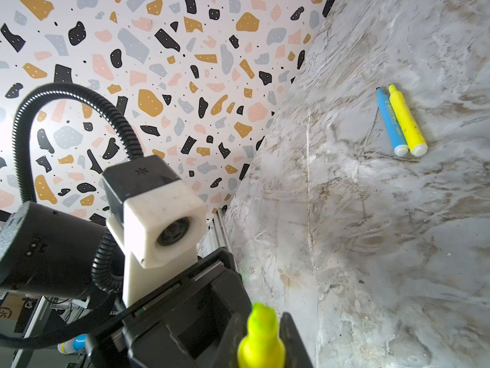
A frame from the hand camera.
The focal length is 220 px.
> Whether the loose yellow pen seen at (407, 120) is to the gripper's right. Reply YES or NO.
YES
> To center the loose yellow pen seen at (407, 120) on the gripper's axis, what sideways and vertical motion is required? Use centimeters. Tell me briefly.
Move 17.7 centimeters right and 4.4 centimeters up.
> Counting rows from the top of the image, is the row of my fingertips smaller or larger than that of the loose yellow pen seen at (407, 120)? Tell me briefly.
The row number is larger for the fingertips.
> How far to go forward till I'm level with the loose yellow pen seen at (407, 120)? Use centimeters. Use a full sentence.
In the gripper's forward direction, the gap from the tips to the loose yellow pen seen at (407, 120) measures 21.1 centimeters.
